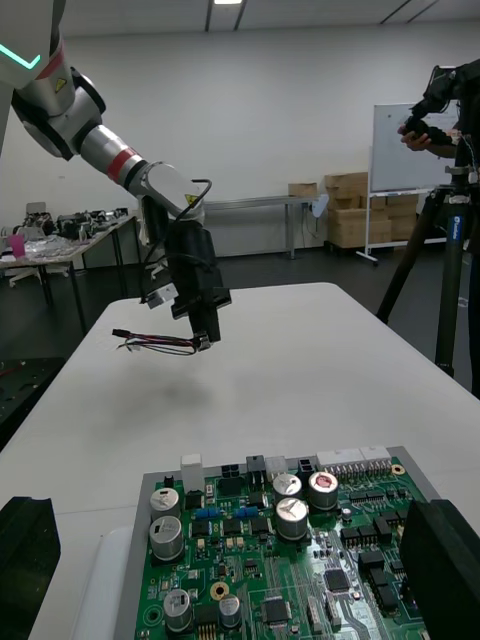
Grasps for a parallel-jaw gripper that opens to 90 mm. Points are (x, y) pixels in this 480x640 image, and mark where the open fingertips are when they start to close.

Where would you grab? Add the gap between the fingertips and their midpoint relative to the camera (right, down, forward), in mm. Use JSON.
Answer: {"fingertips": [[132, 555], [202, 534]], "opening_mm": 40, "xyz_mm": [-38, 127, 221]}

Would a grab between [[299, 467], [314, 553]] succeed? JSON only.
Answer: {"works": false, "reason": "blocked"}

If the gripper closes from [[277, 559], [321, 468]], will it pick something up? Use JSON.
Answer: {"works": true}

